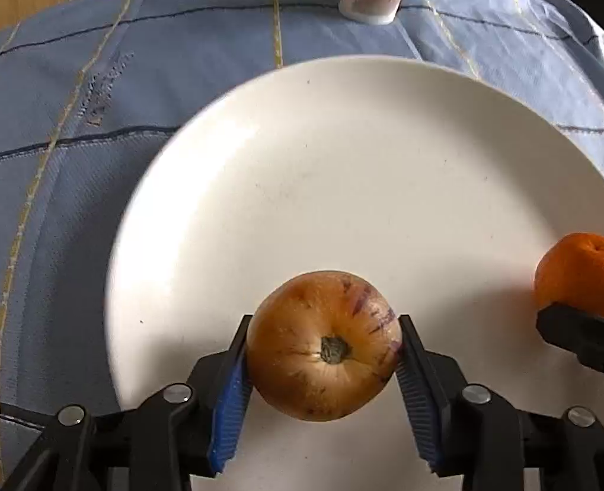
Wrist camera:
- distance from camera to the spot at (598,70): 10.7 inches
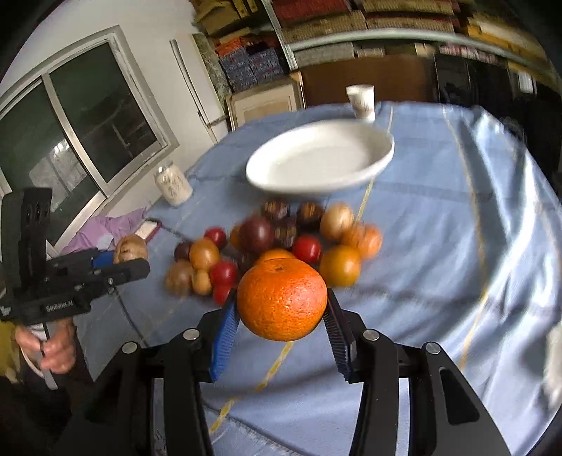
- distance from camera to the spot at (177,295): 10.1 inches
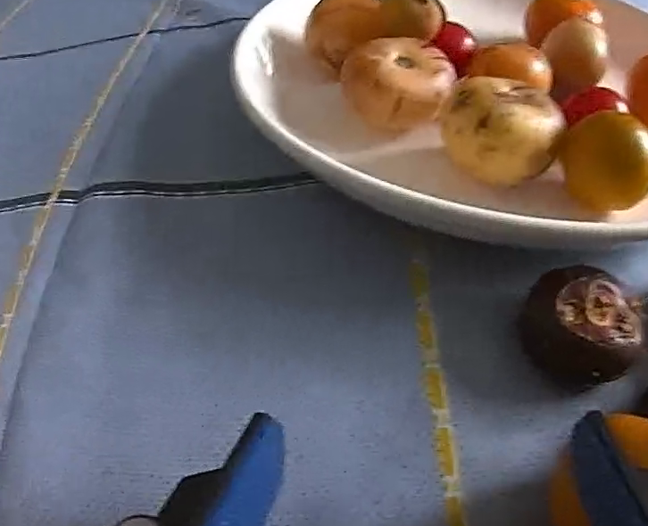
- distance from camera to the spot at (617,155): 6.6 inches
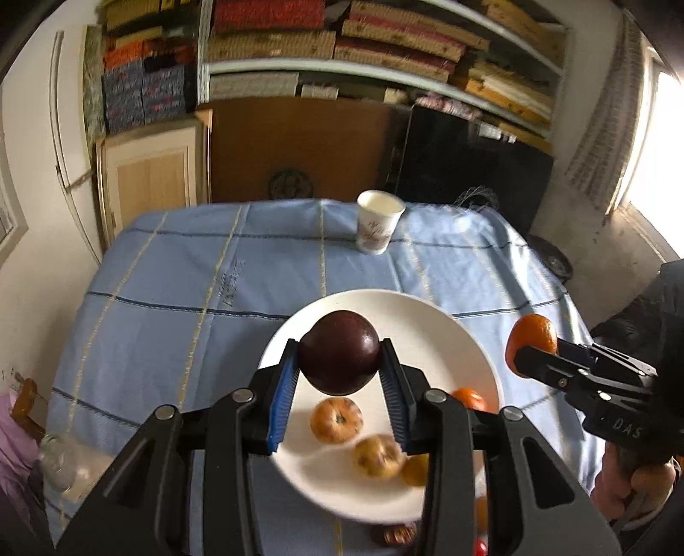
- distance from camera to the spot at (322,281): 14.7 inches
